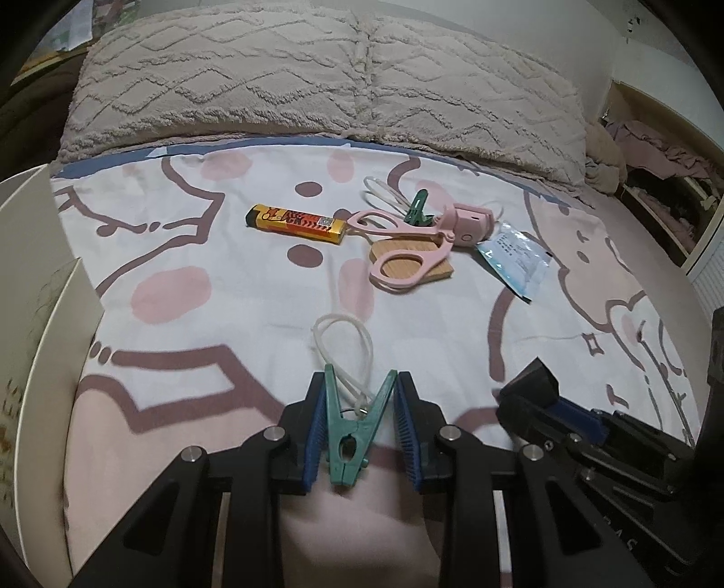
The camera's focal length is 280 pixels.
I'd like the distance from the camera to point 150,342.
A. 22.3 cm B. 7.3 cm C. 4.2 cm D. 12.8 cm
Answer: D.
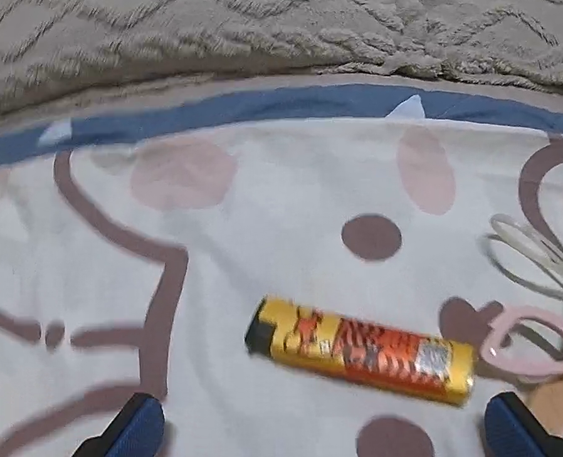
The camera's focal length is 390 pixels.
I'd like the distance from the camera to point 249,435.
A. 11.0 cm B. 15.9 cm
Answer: A.
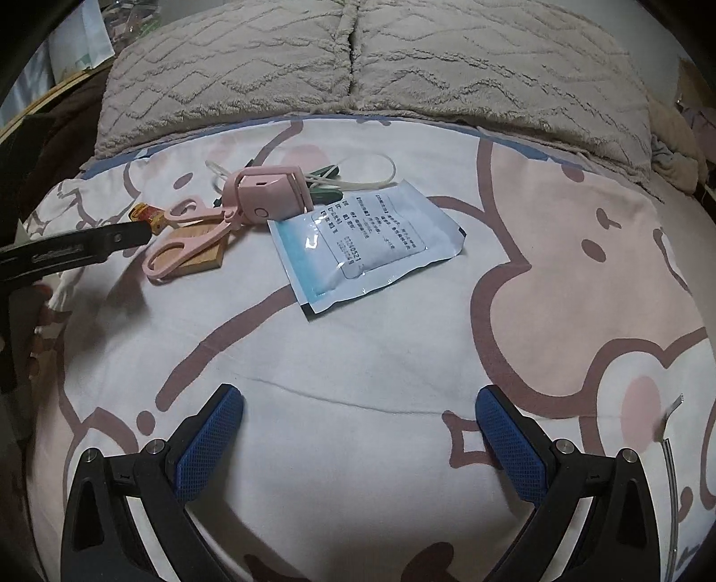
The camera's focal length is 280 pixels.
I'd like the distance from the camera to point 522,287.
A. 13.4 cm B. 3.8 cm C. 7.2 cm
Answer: A.
